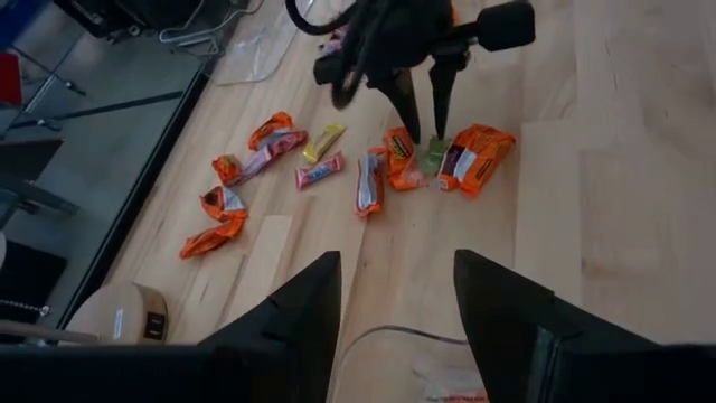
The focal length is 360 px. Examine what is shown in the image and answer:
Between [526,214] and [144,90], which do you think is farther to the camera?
[144,90]

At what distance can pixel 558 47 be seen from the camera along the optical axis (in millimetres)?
365

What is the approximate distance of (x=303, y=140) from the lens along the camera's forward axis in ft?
1.51

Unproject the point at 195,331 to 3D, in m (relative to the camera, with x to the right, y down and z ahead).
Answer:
(-0.178, 0.137, 0.388)

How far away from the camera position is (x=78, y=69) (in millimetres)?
3671

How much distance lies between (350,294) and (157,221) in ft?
1.11

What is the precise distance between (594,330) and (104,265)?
1.965 ft

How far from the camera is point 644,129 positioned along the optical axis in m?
0.29

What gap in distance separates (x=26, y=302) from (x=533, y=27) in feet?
8.54

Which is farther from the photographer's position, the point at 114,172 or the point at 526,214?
the point at 114,172

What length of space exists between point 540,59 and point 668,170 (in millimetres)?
163

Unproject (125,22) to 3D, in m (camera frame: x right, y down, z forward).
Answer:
(-2.191, -1.698, 3.347)

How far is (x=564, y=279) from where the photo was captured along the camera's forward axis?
0.871ft

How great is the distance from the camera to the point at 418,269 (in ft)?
1.04

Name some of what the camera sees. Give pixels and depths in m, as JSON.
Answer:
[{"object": "green candy", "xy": [432, 156], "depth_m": 0.357}]

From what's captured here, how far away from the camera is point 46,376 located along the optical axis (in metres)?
0.04

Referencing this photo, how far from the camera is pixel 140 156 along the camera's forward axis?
2335 mm

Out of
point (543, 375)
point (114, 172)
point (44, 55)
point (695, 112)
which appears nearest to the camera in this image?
point (543, 375)
